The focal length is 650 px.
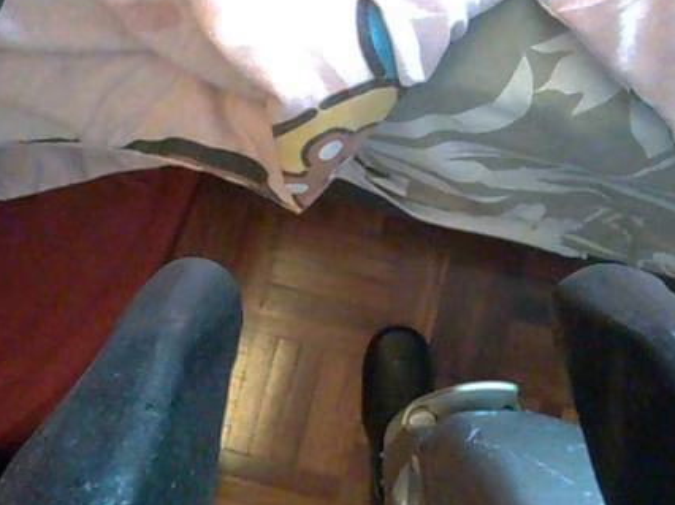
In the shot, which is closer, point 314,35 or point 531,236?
point 314,35

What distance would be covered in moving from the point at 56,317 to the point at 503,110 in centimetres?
38.2

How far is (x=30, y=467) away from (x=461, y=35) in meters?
0.20

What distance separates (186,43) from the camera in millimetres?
212

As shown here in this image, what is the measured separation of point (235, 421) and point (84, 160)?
398 millimetres

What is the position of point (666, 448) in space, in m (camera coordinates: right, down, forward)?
(0.036, 0.022, 0.069)

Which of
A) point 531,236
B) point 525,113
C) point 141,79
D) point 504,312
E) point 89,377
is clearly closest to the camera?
point 89,377

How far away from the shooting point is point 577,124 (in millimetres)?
268

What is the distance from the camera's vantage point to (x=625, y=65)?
0.23 metres

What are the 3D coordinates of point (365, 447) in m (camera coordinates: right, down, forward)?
(0.028, 0.201, 0.647)

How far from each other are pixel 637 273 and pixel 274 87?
0.14m

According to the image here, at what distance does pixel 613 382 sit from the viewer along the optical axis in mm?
81

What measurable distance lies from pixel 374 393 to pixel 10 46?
0.48 meters

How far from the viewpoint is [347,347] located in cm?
65.1

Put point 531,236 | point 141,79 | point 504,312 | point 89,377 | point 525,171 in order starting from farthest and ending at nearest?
point 504,312 → point 531,236 → point 525,171 → point 141,79 → point 89,377

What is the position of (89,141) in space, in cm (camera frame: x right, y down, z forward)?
(-10.4, -4.6, 26.9)

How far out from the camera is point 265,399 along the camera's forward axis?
2.141 ft

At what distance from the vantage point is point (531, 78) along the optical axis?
9.84 inches

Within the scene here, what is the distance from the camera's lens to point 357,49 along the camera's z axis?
7.89 inches

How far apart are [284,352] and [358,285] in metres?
0.10

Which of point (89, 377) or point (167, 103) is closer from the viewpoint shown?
point (89, 377)

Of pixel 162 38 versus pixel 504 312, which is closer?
pixel 162 38

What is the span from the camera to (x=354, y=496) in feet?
2.12
